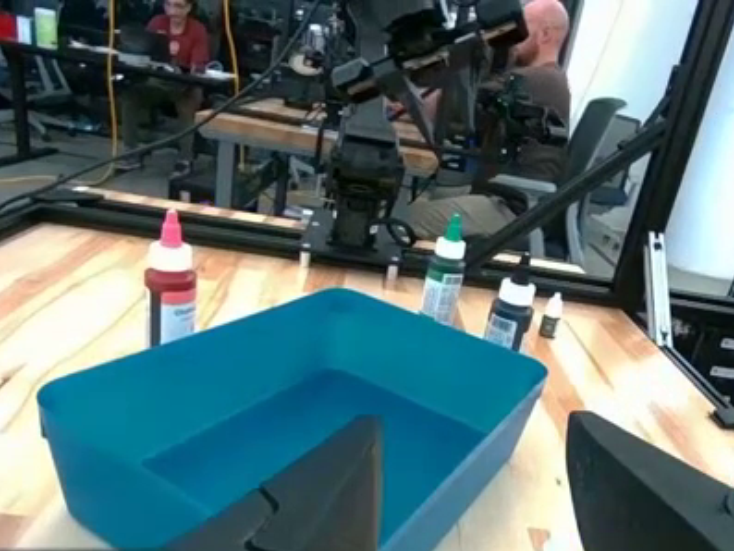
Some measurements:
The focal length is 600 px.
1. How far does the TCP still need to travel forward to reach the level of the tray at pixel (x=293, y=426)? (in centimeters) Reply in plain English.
In the gripper's forward direction, the gap from the tips to the tray at pixel (x=293, y=426) measures 27.1 cm.
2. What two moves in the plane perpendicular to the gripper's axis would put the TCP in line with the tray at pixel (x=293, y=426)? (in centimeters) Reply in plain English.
To line the gripper up with the tray at pixel (x=293, y=426) in its own frame, it should move 10.3 cm to the left and 14.2 cm down.
